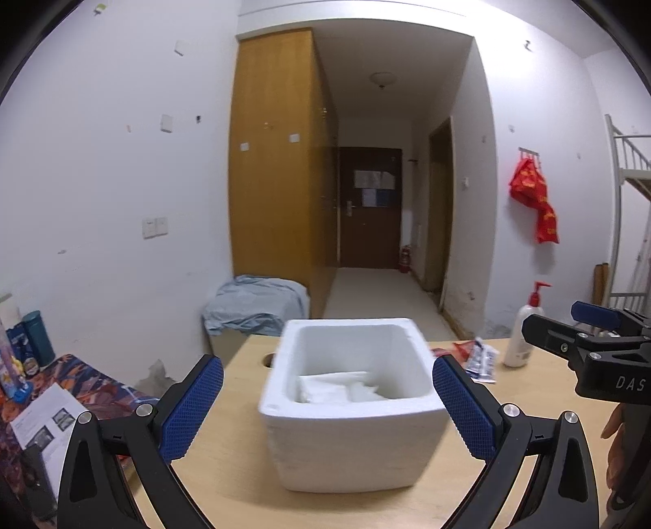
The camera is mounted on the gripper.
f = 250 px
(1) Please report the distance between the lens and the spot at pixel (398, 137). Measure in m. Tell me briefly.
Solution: About 3.53 m from the camera.
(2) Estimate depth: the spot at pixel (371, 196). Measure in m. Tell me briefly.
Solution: Somewhere near 3.89 m.
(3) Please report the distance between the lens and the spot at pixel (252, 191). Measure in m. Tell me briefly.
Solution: Maybe 1.60 m.
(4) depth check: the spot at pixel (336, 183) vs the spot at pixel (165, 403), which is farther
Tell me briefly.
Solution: Probably the spot at pixel (336, 183).
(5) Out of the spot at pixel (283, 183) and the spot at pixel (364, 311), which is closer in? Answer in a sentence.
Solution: The closer one is the spot at pixel (283, 183).
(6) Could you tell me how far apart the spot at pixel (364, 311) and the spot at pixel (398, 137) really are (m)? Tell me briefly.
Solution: About 2.98 m apart.
